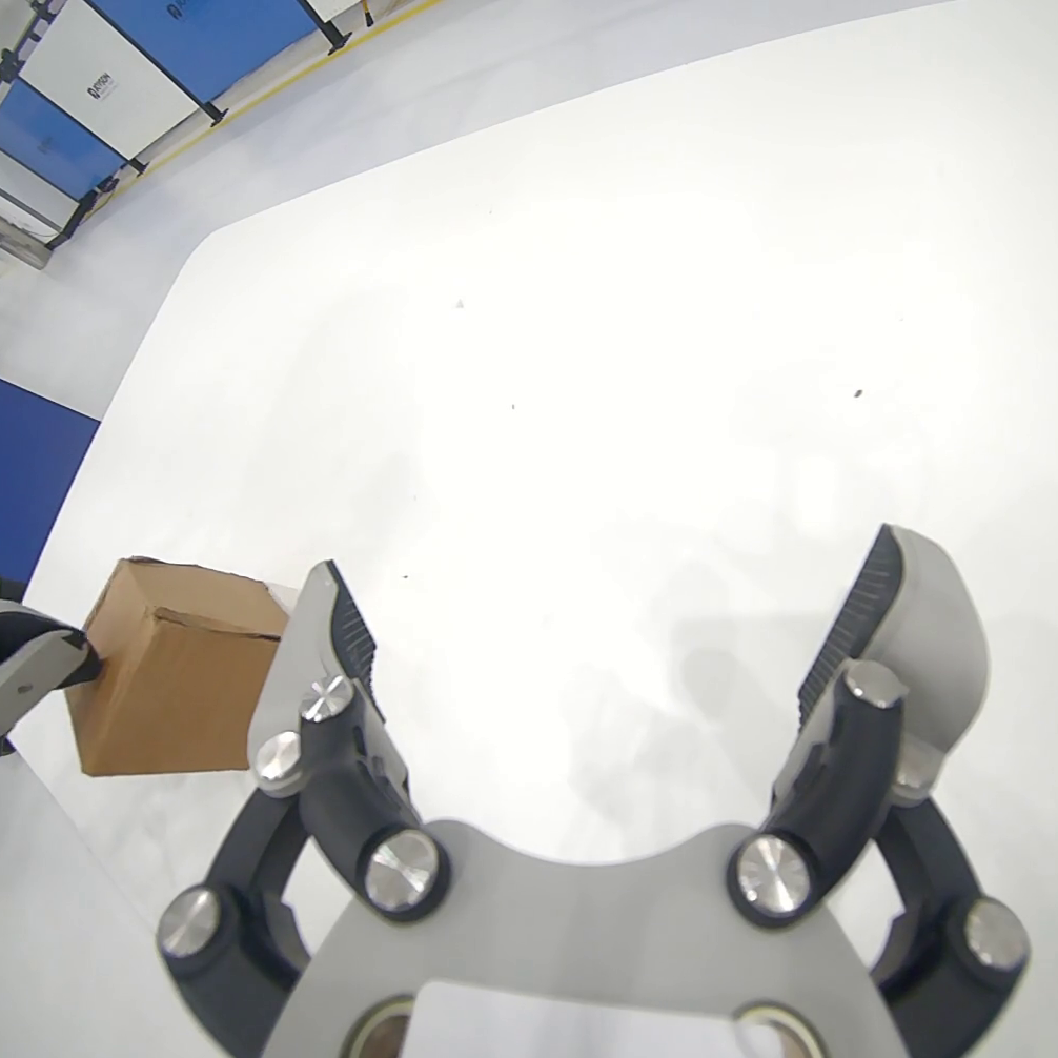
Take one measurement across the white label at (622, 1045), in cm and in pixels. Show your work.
Actual size ≈ 3.6 cm
Endpoints: (404, 1045), (779, 1045)
Size in the image = 779 - 404 = 375 px
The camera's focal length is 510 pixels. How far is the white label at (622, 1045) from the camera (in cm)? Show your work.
Depth = focal length * actual size / size in the image = 510 * 3.6 / 375 = 4.9 cm
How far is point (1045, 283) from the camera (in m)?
0.181
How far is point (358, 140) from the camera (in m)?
2.081
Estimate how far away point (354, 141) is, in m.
2.093
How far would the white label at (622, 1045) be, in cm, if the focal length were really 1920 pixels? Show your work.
Depth = focal length * actual size / size in the image = 1920 * 3.6 / 375 = 18.4 cm
